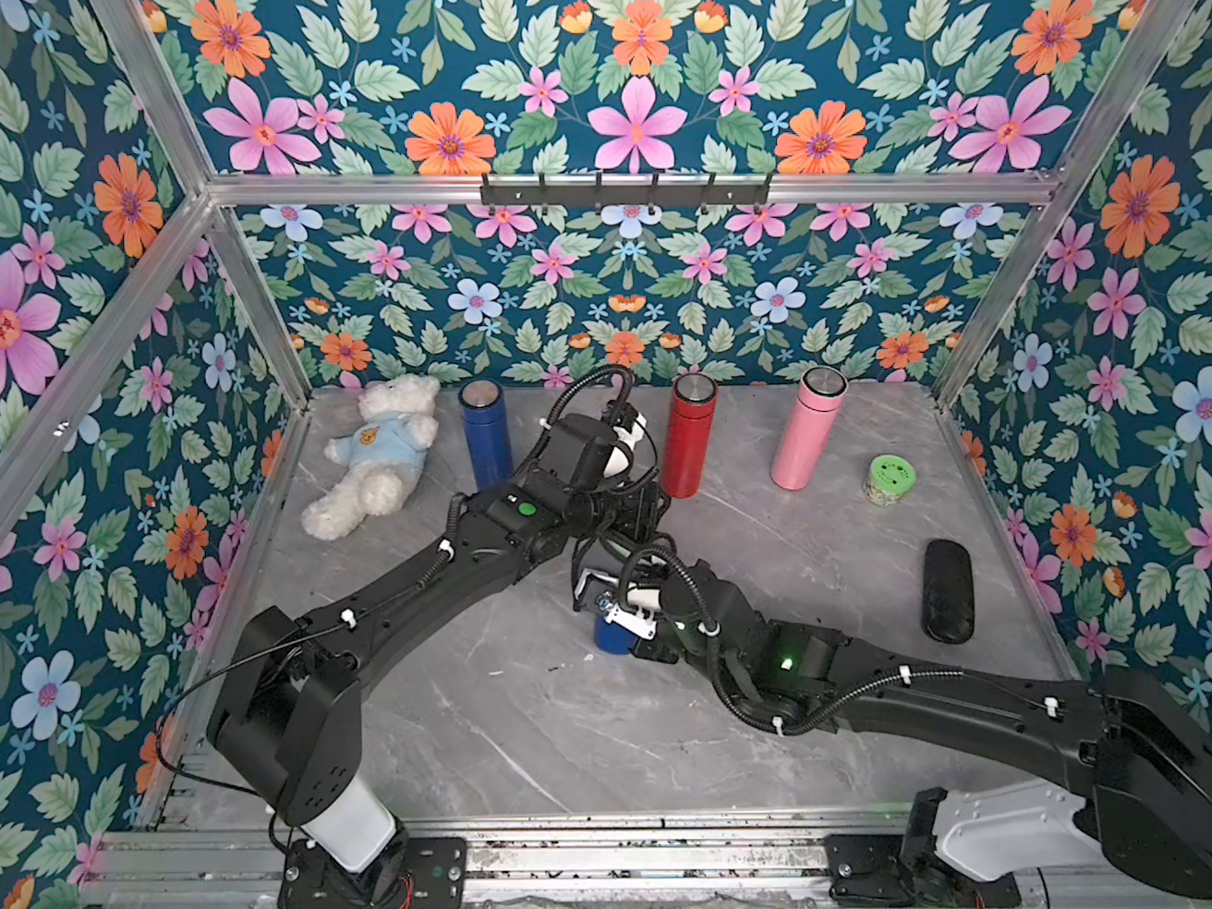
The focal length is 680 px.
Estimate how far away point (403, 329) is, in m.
1.157
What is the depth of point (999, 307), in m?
1.086
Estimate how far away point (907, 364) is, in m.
1.225
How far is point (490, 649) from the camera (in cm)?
92.7
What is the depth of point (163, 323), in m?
0.898
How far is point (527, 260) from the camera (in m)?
1.059
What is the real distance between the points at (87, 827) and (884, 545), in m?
1.085
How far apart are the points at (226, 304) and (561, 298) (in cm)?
52.1
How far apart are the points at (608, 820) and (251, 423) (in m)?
0.827
